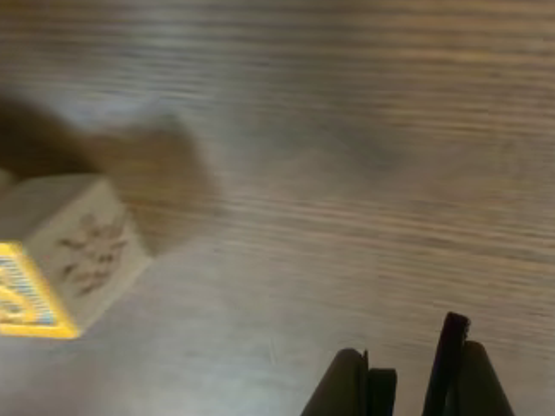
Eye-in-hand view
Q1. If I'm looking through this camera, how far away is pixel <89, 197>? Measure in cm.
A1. About 15.6 cm.

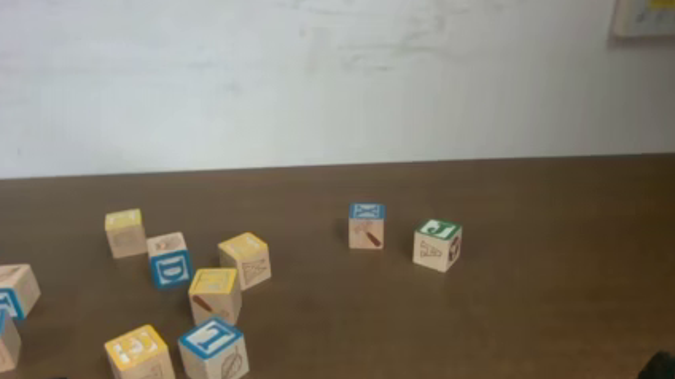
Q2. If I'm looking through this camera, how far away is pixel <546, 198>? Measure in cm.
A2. About 56.6 cm.

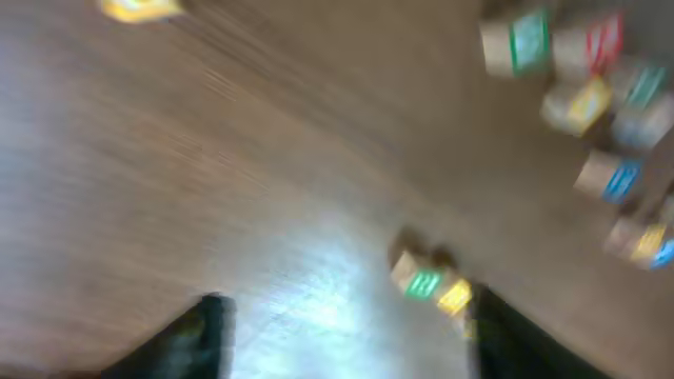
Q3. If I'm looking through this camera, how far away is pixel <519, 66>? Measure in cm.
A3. About 25.1 cm.

